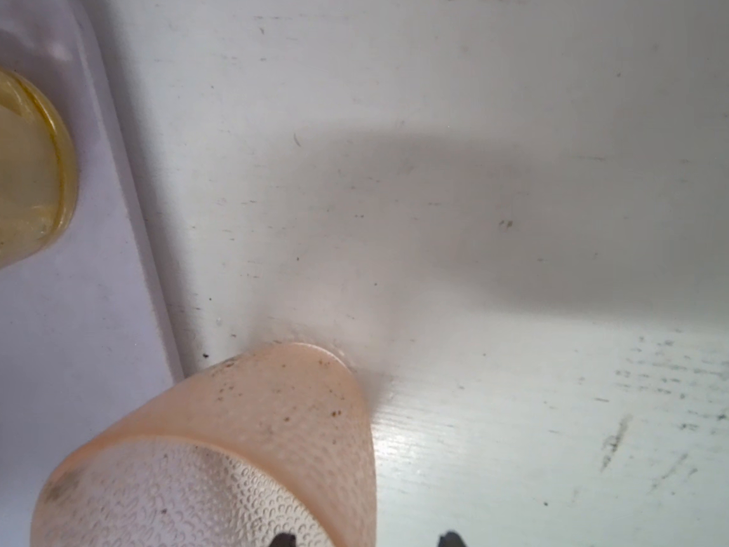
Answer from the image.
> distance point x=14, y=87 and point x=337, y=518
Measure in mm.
Approximately 148 millimetres.
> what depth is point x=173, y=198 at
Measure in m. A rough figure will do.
Approximately 0.15 metres.
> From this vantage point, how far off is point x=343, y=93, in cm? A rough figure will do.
Approximately 13 centimetres.
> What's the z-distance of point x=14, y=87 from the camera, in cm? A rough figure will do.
Approximately 13 centimetres.
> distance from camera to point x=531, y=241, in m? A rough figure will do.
Approximately 0.14 metres.
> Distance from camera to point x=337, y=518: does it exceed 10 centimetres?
No.
